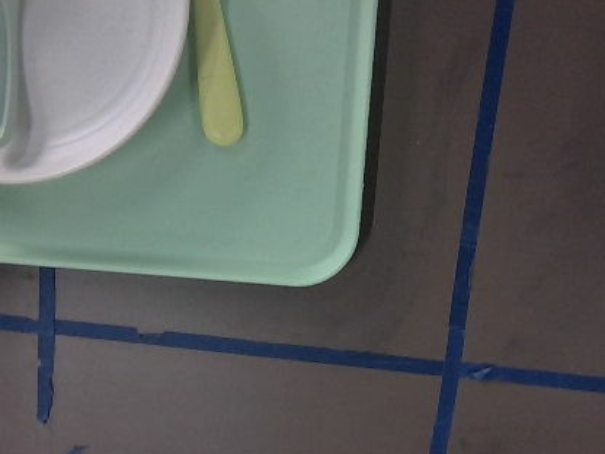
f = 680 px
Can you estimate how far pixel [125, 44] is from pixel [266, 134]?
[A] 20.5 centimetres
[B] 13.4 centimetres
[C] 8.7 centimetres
[C] 8.7 centimetres
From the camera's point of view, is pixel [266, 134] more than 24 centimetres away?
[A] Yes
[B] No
[A] Yes
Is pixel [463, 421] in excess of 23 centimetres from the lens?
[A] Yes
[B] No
[A] Yes
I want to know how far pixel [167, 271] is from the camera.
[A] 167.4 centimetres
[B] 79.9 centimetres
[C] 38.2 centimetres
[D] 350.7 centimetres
[C] 38.2 centimetres
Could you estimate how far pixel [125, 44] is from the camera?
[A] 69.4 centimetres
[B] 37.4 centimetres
[B] 37.4 centimetres
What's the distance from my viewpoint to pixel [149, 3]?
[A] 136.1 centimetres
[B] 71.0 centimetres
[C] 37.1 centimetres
[C] 37.1 centimetres
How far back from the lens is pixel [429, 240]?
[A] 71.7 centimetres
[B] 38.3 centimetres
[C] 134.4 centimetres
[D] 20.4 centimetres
[B] 38.3 centimetres
